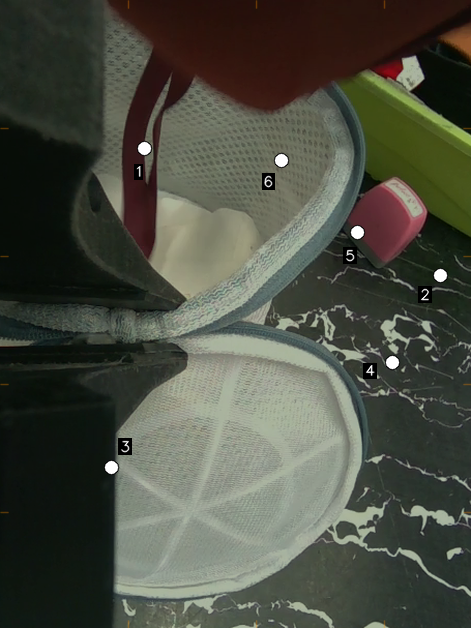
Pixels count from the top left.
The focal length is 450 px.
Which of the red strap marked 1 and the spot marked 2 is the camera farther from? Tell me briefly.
Farther: the spot marked 2
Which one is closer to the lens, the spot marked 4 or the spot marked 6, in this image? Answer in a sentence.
The spot marked 6 is the nearer one.
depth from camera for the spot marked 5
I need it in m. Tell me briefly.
Approximately 0.326 m.
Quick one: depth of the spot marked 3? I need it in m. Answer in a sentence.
The camera is 0.034 m from the spot marked 3.
